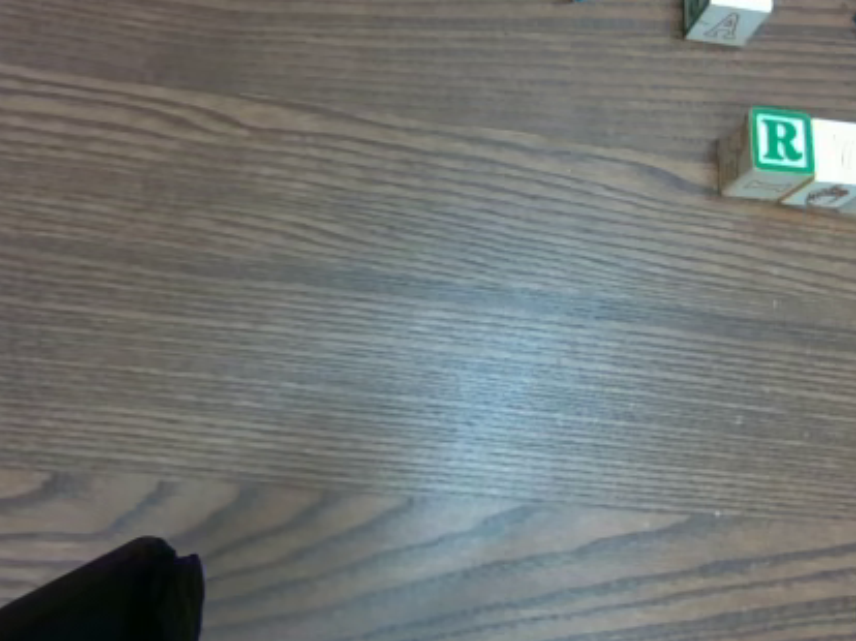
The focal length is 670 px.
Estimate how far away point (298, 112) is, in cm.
28.8
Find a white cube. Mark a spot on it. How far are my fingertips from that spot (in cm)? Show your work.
Where the fingertips would meet: pixel (500, 580), depth ≈ 9.5 cm
White cube: pixel (737, 7), depth ≈ 30.2 cm
Ahead = object depth - fingertip depth = 30.2 - 9.5 = 20.7 cm
Right of the fingertips ≈ 10.5 cm
Down from the fingertips ≈ -18.6 cm
Straight-line distance = √(ahead² + right² + down²) = √(20.7² + 10.5² + (-18.6)²) = 29.7 cm
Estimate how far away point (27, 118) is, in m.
0.269
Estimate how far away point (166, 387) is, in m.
0.261
